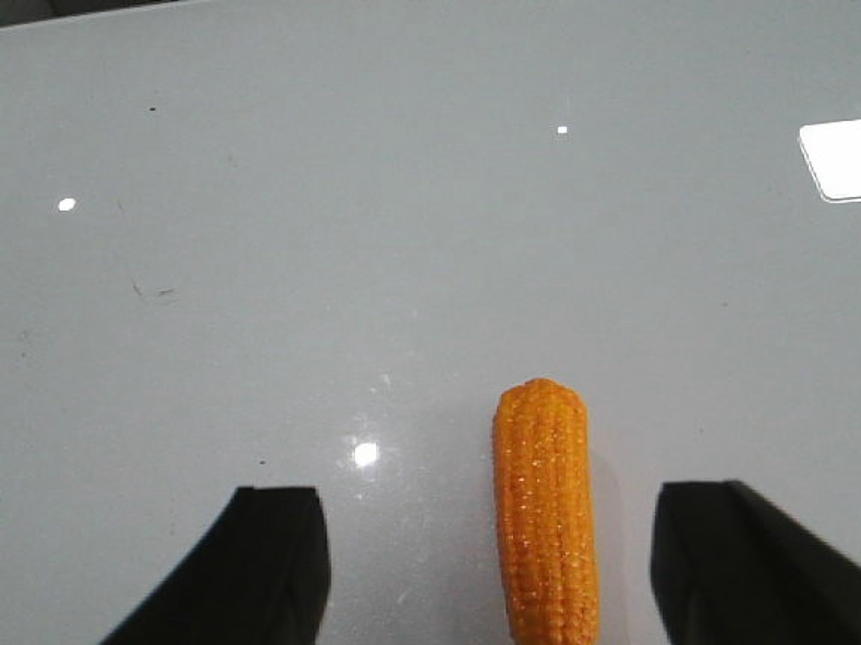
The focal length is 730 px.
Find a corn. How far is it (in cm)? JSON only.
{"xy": [542, 471], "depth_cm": 32.5}
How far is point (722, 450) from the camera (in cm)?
36.8
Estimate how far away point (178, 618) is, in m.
0.084
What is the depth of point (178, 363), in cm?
44.8
